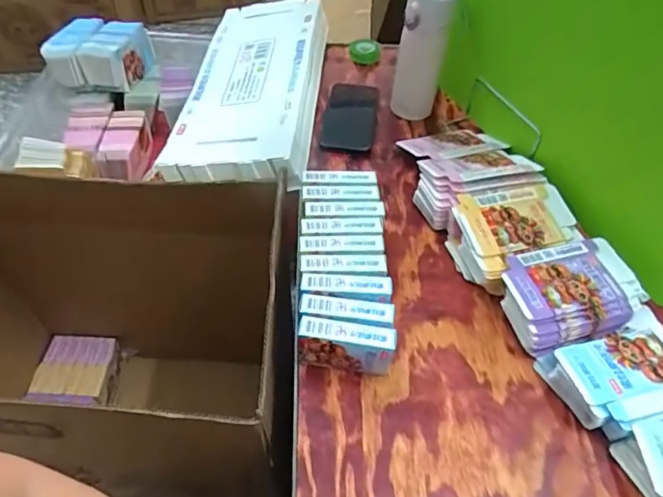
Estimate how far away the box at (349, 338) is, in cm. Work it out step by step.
Opposite edges: (297, 335), (395, 349)
Physical size parallel to the image plane ~ 9.8 cm
Size in pixels = sqrt((395 - 297)**2 + (349 - 335)**2) = 99 px
Focal length ~ 490 px
Distance = focal length * physical size / size in pixels = 490 * 9.8 / 99 = 48.5 cm
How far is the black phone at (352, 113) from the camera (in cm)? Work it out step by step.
Opposite edges: (349, 84), (349, 151)
Physical size parallel to the image plane ~ 10.6 cm
Size in pixels = 151 - 84 = 67 px
Distance = focal length * physical size / size in pixels = 490 * 10.6 / 67 = 77.5 cm
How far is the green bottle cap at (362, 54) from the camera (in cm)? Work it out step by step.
Opposite edges: (348, 52), (380, 52)
Physical size parallel to the image plane ~ 5.7 cm
Size in pixels = 380 - 348 = 32 px
Distance = focal length * physical size / size in pixels = 490 * 5.7 / 32 = 87.3 cm
